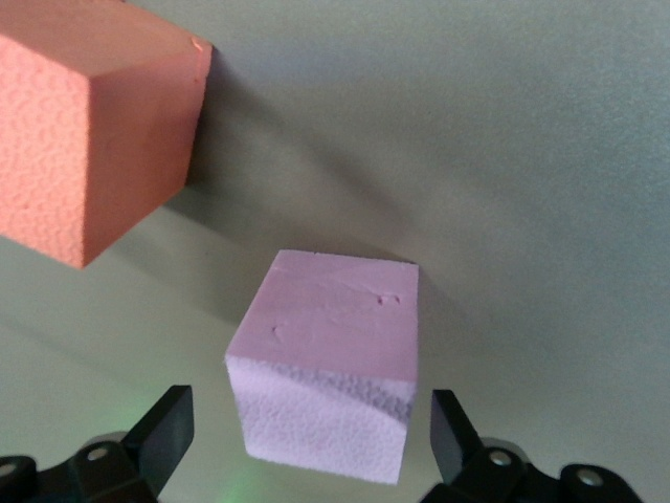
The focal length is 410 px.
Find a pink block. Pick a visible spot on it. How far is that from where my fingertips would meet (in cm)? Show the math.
Where the fingertips would meet: pixel (312, 409), depth ≈ 16.4 cm
Pink block: pixel (331, 314), depth ≈ 14.4 cm
Forward = object depth - fingertip depth = 14.4 - 16.4 = -2.0 cm
Right of the fingertips ≈ 0.8 cm
Down from the fingertips ≈ -4.1 cm
Straight-line distance = sqrt(forward^2 + right^2 + down^2) = sqrt((-2.0)^2 + 0.8^2 + (-4.1)^2) = 4.6 cm
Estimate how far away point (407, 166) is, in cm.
14.7
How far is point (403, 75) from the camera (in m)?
0.130
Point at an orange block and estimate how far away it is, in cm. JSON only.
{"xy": [88, 126], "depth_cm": 9.2}
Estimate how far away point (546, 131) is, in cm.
13.2
